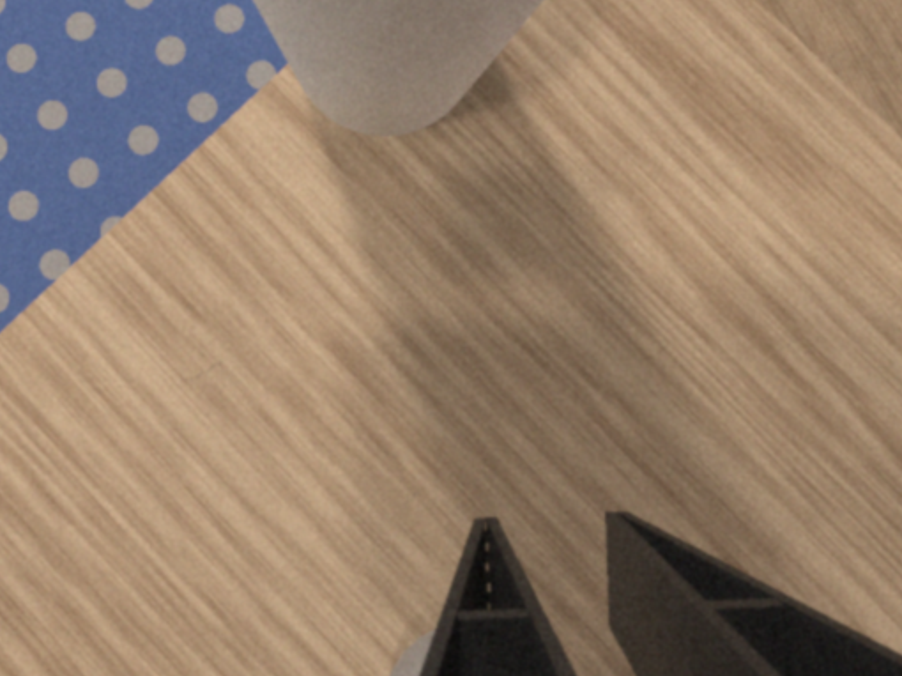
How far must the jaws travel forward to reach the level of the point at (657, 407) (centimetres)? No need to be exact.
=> 8 cm
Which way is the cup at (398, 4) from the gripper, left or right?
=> left
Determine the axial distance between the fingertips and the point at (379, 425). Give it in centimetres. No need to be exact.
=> 8 cm
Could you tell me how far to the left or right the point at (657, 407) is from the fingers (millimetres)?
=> 46 mm right
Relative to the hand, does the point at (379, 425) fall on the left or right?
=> left
